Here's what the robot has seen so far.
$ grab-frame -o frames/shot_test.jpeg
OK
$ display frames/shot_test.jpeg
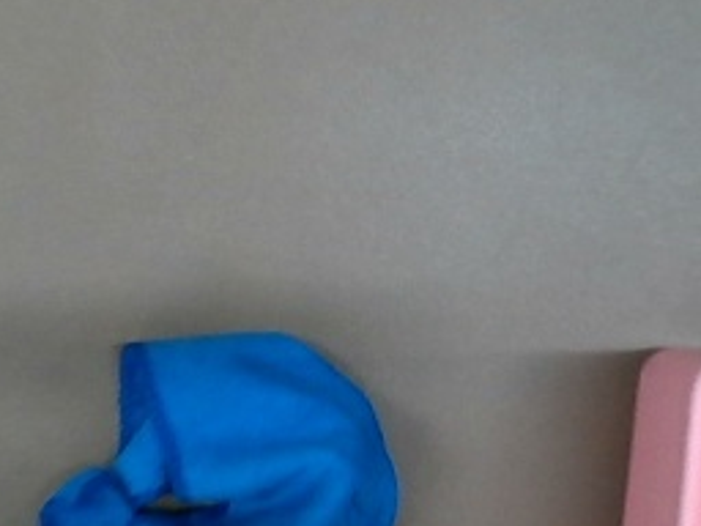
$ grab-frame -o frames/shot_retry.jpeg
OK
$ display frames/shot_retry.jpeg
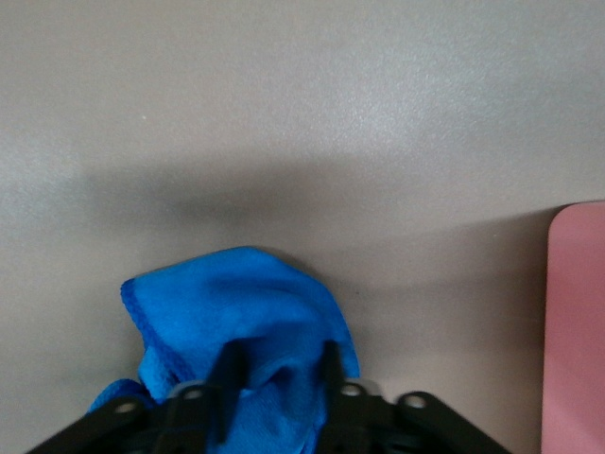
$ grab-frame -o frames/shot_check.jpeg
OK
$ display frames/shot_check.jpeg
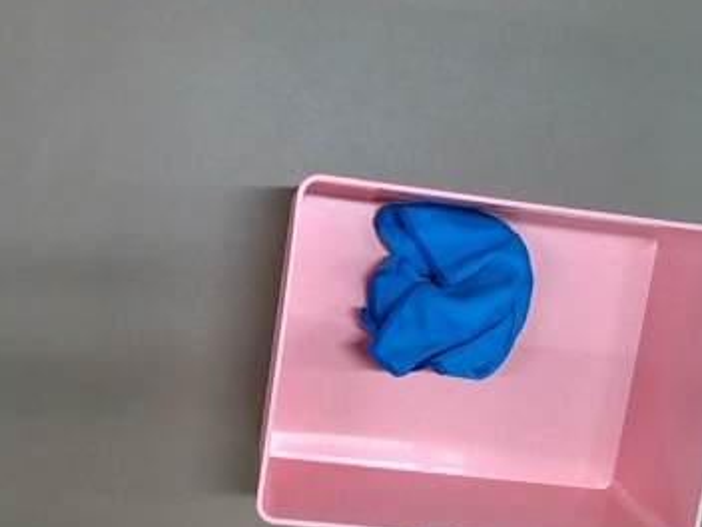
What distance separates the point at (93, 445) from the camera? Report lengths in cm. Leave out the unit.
60.3
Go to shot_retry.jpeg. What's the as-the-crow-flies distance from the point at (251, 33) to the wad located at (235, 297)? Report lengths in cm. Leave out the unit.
10.9
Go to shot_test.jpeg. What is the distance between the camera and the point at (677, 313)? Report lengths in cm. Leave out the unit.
39.4
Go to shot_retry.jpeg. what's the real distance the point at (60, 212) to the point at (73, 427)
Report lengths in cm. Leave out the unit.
10.6
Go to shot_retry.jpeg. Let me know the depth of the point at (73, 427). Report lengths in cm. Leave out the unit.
10.0
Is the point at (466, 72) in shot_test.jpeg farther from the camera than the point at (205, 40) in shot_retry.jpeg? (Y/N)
Y
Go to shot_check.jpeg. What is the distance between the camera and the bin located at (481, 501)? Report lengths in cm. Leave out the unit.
62.2
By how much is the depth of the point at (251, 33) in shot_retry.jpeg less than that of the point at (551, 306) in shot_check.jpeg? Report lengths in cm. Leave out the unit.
50.8
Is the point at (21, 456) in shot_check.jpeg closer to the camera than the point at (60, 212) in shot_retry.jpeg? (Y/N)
N
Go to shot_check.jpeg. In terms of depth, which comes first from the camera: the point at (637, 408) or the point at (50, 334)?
point at (50, 334)
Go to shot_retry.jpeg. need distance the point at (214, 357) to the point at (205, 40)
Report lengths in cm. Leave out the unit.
13.0
